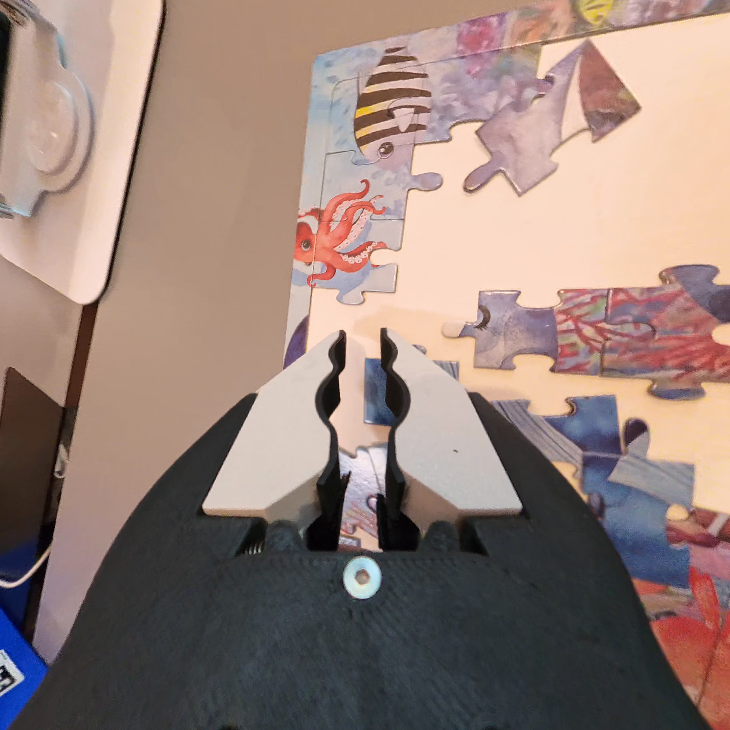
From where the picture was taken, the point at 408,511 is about 2.9 inches away.
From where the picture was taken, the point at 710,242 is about 4.3 inches away.
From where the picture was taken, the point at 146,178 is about 8.2 inches away.
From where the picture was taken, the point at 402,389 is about 3.9 inches away.
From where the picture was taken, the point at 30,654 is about 11.5 inches away.
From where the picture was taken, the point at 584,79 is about 4.7 inches away.
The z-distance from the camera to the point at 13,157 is 10.0 inches.
